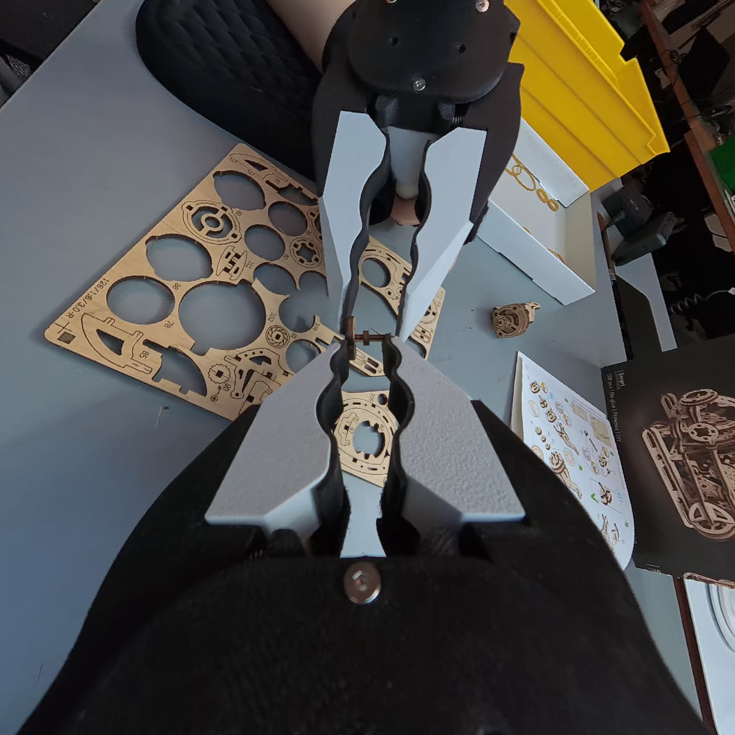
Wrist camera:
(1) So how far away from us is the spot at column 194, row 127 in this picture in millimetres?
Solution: About 194 millimeters.
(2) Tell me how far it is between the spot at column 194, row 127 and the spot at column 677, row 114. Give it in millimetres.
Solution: The distance is about 2532 millimeters.
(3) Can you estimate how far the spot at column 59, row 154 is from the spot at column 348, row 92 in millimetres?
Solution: approx 147 millimeters
